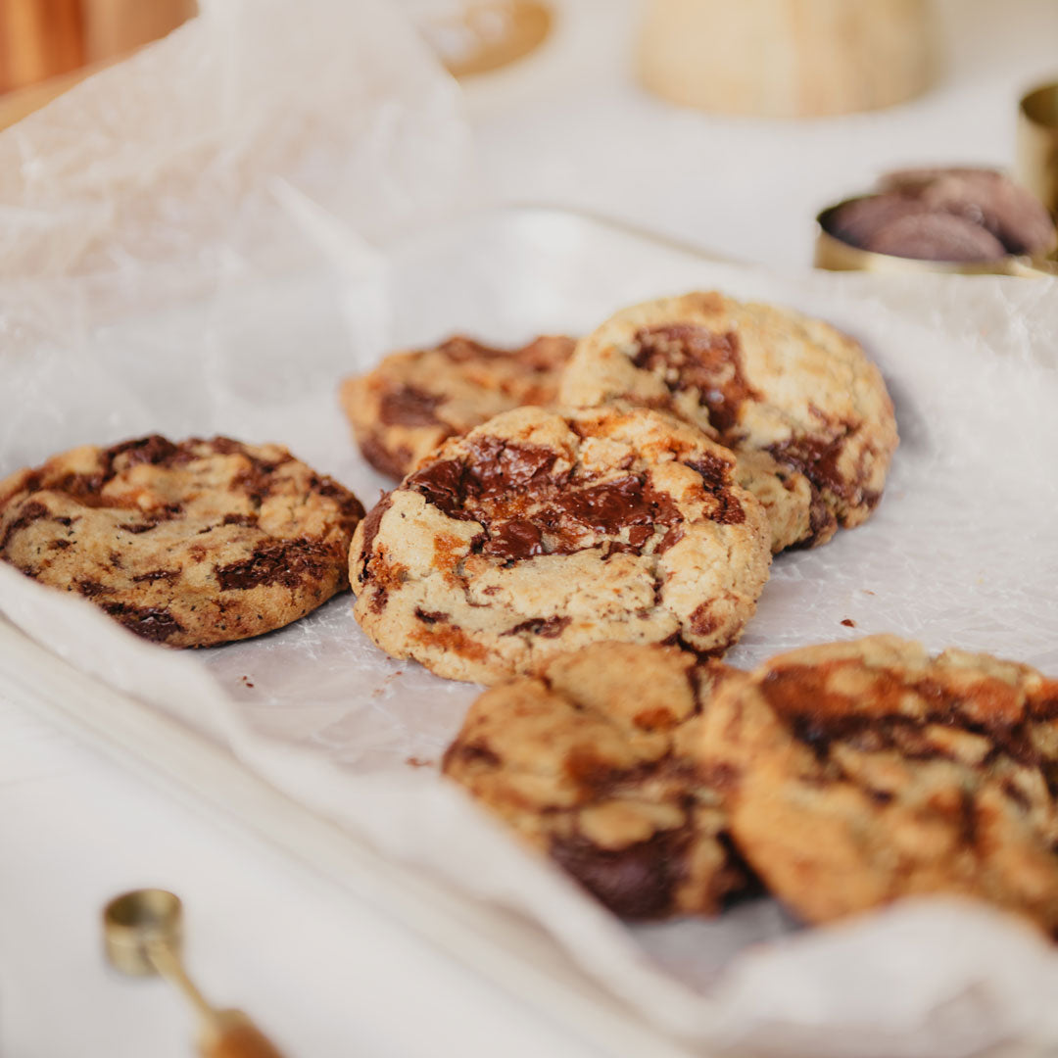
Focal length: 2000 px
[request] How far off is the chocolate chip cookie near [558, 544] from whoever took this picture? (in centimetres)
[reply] I'd estimate 40.0 cm.
